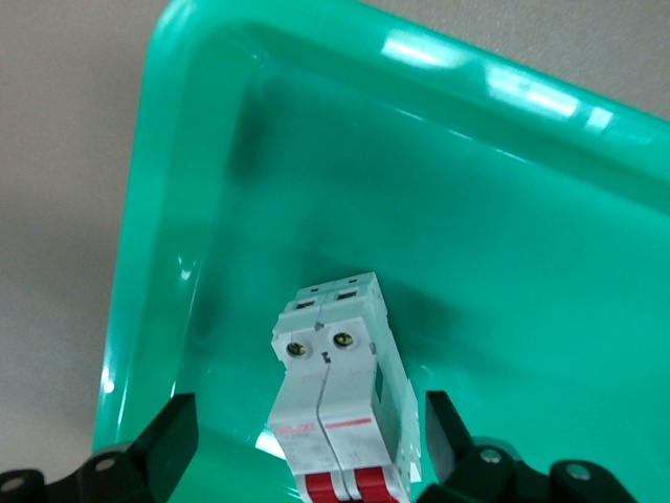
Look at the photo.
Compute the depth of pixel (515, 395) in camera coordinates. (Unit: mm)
About 184mm from the camera.
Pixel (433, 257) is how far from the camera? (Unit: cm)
I'd say 16.7cm.
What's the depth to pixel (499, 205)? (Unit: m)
Looks like 0.155m.
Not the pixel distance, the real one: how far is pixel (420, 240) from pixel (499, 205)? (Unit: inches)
Straight line: 1.3in.
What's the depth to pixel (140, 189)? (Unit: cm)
Maybe 15.1cm.
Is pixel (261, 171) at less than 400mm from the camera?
yes
